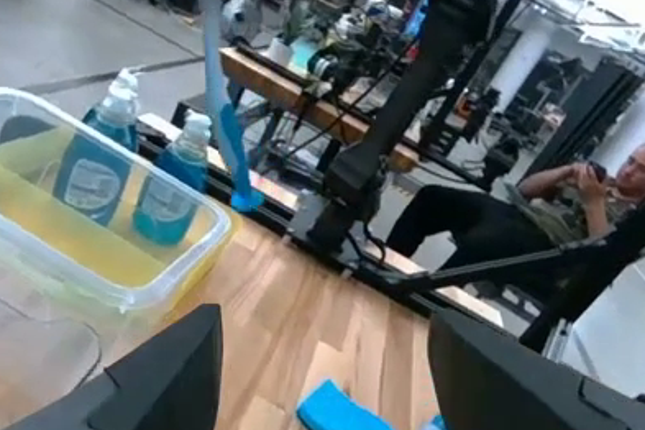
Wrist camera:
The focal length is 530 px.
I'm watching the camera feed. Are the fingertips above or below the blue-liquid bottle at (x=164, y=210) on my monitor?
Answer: Below.
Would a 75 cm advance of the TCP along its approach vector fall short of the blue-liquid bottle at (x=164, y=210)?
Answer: No.
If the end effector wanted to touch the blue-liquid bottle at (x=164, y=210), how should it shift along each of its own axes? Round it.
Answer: Left 13 cm, down 9 cm and forward 39 cm.
